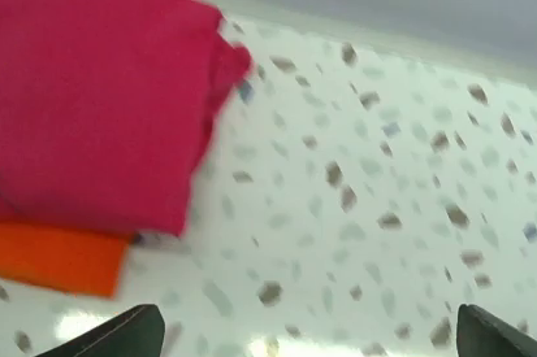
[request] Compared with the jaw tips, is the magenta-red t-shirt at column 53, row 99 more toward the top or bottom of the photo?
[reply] The magenta-red t-shirt at column 53, row 99 is nearer the top of the photo than the jaw tips.
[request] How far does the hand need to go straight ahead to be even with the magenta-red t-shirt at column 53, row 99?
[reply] The magenta-red t-shirt at column 53, row 99: 214mm.
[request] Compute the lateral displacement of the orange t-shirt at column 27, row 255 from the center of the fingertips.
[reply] My estimate is 194mm to the left.
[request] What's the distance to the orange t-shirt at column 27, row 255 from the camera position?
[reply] That's 332mm.
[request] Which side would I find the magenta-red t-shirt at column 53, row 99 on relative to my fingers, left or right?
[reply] It's left for the magenta-red t-shirt at column 53, row 99.
